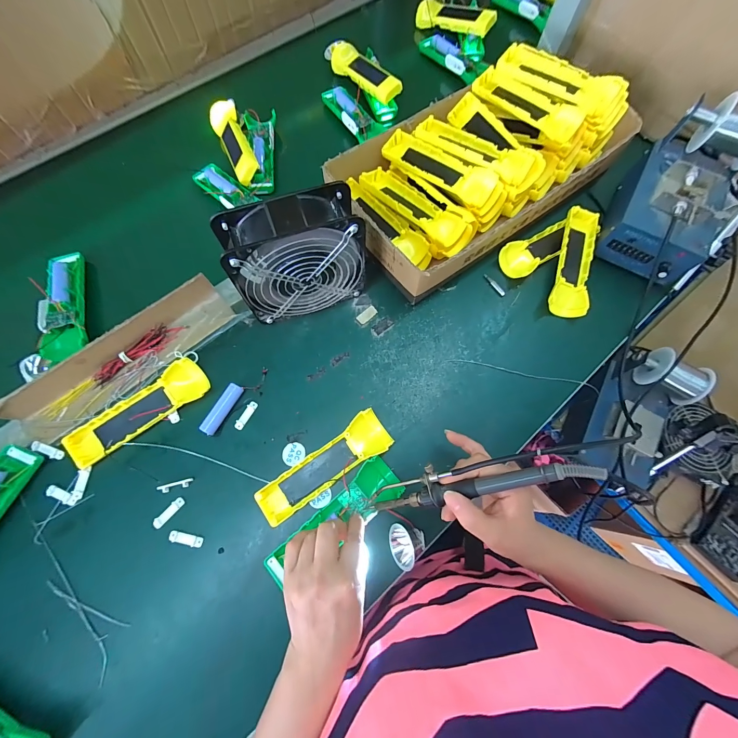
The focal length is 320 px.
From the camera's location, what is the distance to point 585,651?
20.0 centimetres

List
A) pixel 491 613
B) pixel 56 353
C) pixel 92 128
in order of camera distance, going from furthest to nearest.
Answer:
pixel 92 128, pixel 56 353, pixel 491 613

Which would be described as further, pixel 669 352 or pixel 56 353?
pixel 669 352

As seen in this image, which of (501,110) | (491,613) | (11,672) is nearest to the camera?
(491,613)

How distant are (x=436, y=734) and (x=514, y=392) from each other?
33.7cm

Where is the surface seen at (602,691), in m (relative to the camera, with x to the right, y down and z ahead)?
(0.132, 0.183, 0.181)

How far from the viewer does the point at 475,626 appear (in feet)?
0.767

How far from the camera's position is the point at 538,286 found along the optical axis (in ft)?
1.531

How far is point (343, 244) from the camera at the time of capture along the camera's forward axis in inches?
13.41

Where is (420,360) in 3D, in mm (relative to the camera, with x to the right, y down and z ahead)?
(70, -11, 429)

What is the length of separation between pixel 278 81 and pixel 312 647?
1.000 m

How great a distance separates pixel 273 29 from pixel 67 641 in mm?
1075

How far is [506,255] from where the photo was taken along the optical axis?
47.0cm

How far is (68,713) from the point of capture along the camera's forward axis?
31.8 centimetres

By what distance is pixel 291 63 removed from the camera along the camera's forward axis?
28.19 inches

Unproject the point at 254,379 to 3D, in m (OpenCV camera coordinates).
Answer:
(-0.148, 0.013, 0.415)

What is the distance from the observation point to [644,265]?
0.451 metres

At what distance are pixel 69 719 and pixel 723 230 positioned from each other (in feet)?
3.067

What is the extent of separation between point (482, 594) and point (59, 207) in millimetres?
824

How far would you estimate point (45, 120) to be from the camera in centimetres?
54.2

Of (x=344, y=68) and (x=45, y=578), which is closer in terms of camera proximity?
(x=45, y=578)

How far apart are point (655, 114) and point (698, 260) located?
0.345 m
